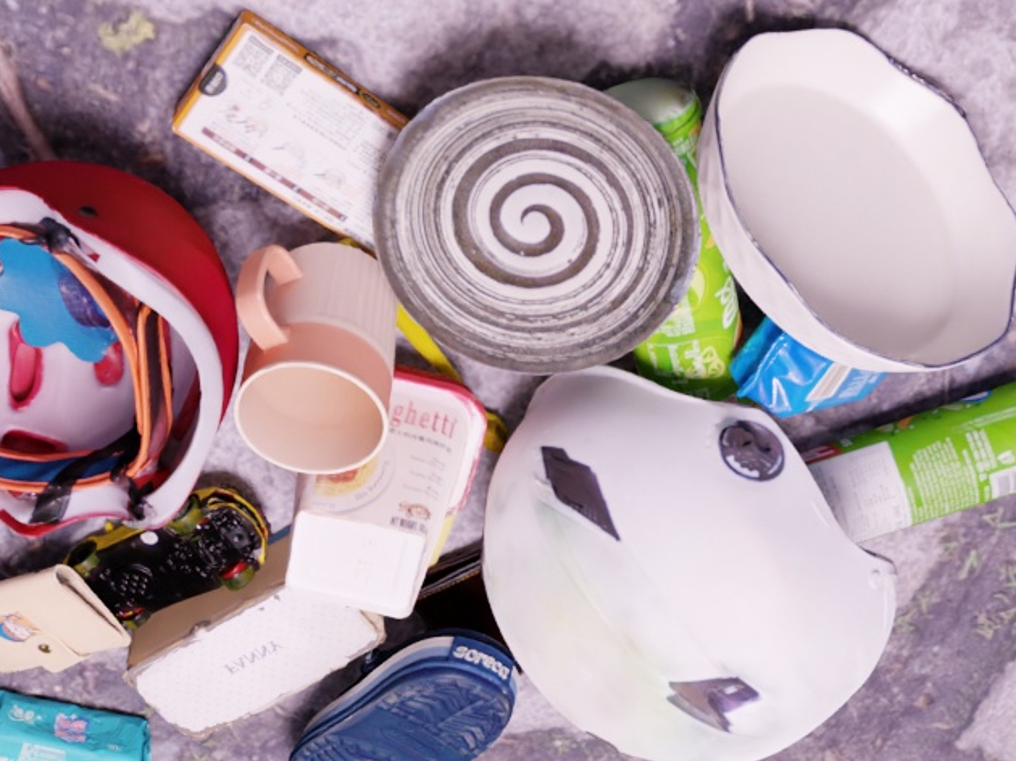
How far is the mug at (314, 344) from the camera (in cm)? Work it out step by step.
Edges: (314, 242), (314, 474)
Physical size parallel to the image plane ≈ 12.8 cm
Size in pixels = 474 - 242 = 232 px
Focal length ≈ 1480 px
Depth = focal length · physical size / size in pixels = 1480 · 12.8 / 232 = 81.7 cm
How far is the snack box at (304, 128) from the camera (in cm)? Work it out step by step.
Edges: (175, 108), (373, 235)
Physical size parallel to the image plane ≈ 13.2 cm
Size in pixels = √((373 - 175)² + (235 - 108)²) = 235 px
Depth = focal length · physical size / size in pixels = 1480 · 13.2 / 235 = 83.1 cm
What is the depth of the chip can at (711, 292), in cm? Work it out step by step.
Edges: (664, 79), (693, 395)
Physical size parallel to the image plane ≈ 18.5 cm
Size in pixels = √((693 - 664)² + (395 - 79)²) = 317 px
Depth = focal length · physical size / size in pixels = 1480 · 18.5 / 317 = 86.4 cm
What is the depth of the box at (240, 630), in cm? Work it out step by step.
Edges: (178, 729), (363, 611)
Physical size parallel to the image plane ≈ 14.7 cm
Size in pixels = √((363 - 178)² + (729 - 611)²) = 219 px
Depth = focal length · physical size / size in pixels = 1480 · 14.7 / 219 = 99.3 cm
